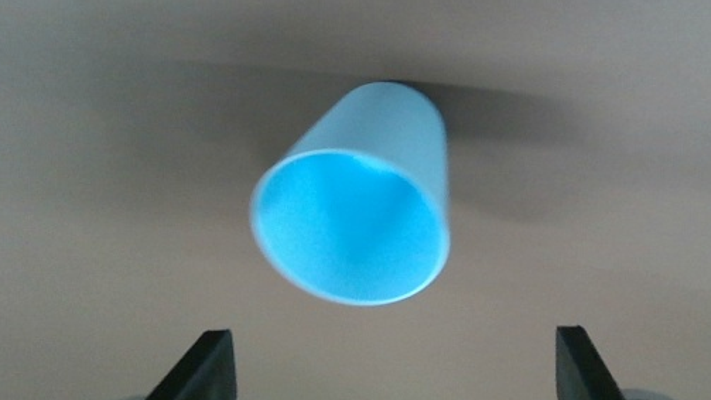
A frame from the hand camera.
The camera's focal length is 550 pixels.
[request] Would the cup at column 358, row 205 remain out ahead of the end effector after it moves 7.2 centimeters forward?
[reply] Yes.
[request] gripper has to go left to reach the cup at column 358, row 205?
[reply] Yes.
